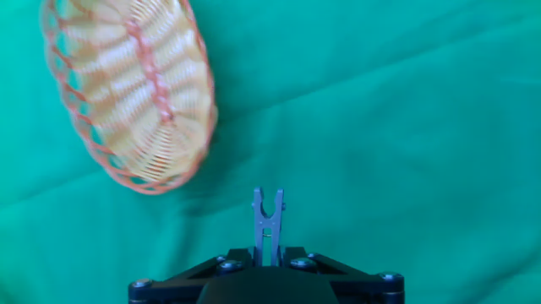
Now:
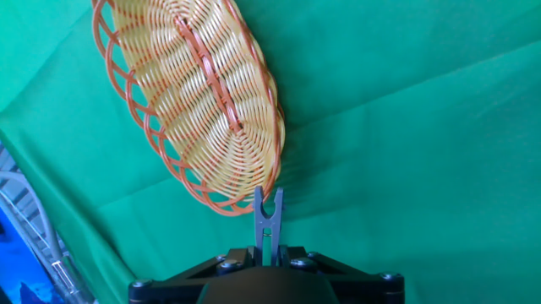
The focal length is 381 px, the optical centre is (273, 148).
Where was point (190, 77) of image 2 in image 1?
[129, 71]
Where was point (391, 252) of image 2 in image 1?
[294, 234]
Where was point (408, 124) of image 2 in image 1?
[314, 118]
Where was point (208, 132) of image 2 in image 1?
[137, 123]
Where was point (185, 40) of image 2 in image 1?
[131, 38]
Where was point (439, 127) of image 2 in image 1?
[337, 121]
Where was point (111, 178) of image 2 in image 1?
[4, 181]
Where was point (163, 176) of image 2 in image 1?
[72, 175]
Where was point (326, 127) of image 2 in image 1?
[249, 121]
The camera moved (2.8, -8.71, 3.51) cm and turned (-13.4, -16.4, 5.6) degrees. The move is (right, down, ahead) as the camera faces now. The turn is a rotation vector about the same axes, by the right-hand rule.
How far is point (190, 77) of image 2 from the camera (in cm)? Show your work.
In image 1: (129, 71)
Lens distortion: small
Corrected for the turn = (129, 71) rotated by (13.4, 16.4, -5.6) degrees = (228, -10)
Shift in y = -10 - 77 = -87 px
Pixels from centre = -10 - 148 = -158 px
Depth = (focal length * move down - pixels from centre * move ahead) / shift = (381 * (-8.71) - (-158) * 3.51) / (-87) = (-3318.51 - (-554.58)) / (-87) = -2763.93 / (-87) = 31.8 cm
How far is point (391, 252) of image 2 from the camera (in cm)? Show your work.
In image 1: (294, 234)
Lens distortion: small
Corrected for the turn = (294, 234) rotated by (13.4, 16.4, -5.6) degrees = (411, 137)
Shift in y = 137 - 252 = -115 px
Pixels from centre = 137 - 148 = -11 px
Depth = (focal length * move down - pixels from centre * move ahead) / shift = (381 * (-8.71) - (-11) * 3.51) / (-115) = (-3318.51 - (-38.61)) / (-115) = -3279.9 / (-115) = 28.5 cm
